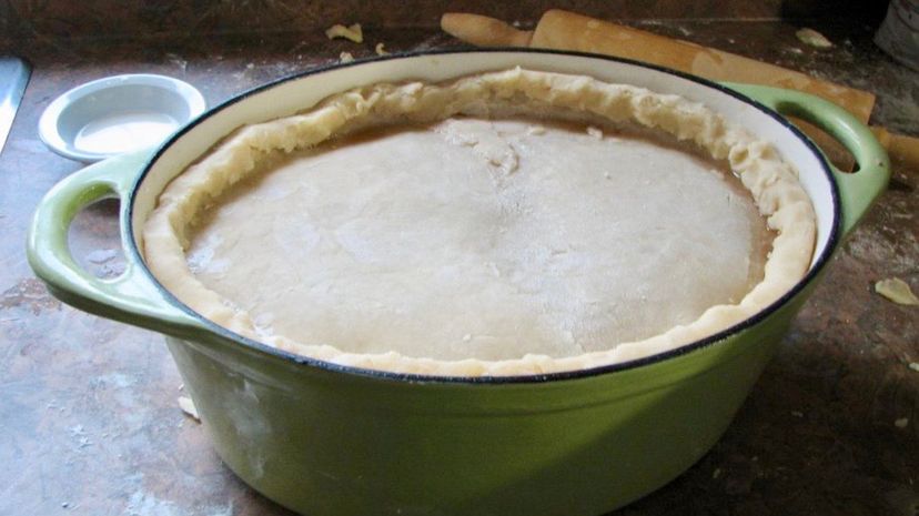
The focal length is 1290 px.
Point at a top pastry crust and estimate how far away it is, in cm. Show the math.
Pixel: (460, 213)
Edges: (143, 235), (815, 224)
Span in pixels = √((815 − 143)² + (235 − 224)²) = 672 px
Real span ≈ 26.9 cm
Distance = focal length × real span / span in pixels = 1290 × 26.9 / 672 = 51.6 cm
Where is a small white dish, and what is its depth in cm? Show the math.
Pixel: (119, 115)
Edges: (39, 133), (203, 98)
Span in pixels = √((203 − 39)² + (133 − 98)²) = 168 px
Real span ≈ 9.2 cm
Distance = focal length × real span / span in pixels = 1290 × 9.2 / 168 = 70.6 cm
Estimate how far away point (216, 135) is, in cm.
54.2
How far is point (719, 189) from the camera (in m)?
0.552
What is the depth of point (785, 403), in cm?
54.3
